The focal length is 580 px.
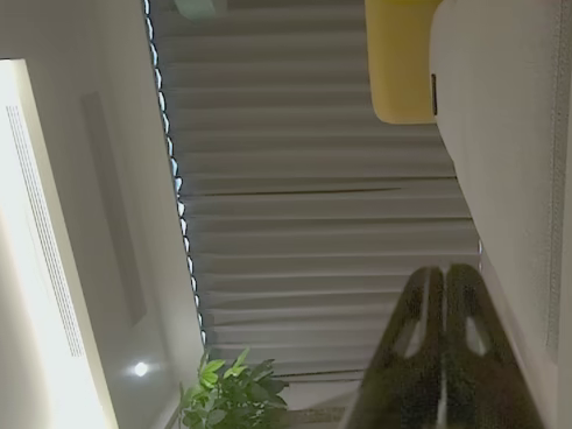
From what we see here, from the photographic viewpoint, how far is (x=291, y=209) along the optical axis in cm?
418.5

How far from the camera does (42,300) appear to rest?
10.475ft

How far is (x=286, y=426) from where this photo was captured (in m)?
3.898

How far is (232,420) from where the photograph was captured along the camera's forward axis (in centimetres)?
366.4

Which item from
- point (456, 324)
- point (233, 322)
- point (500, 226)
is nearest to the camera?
point (456, 324)

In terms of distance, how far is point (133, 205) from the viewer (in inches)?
171.65

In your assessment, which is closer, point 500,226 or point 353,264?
point 500,226

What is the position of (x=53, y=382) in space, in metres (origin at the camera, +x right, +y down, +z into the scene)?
(-1.132, 0.848, 3.205)

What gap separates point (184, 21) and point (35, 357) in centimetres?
216.9

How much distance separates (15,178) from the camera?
307.1cm

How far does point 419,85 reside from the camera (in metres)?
2.875

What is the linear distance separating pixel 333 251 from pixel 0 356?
2.090 meters

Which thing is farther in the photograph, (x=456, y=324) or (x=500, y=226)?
(x=500, y=226)

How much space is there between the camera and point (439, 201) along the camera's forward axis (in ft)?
12.947

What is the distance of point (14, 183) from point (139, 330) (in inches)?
60.47

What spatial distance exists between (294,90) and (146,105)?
970mm

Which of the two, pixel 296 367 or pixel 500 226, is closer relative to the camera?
pixel 500 226

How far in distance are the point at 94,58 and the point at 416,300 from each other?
13.711 ft

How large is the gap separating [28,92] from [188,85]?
1.126 metres

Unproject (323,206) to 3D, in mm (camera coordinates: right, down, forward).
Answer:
(266, -53, 4131)

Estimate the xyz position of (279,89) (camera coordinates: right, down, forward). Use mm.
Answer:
(-31, -825, 3960)

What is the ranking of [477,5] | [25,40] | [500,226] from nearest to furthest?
[500,226], [477,5], [25,40]

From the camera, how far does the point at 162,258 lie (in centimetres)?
444.2
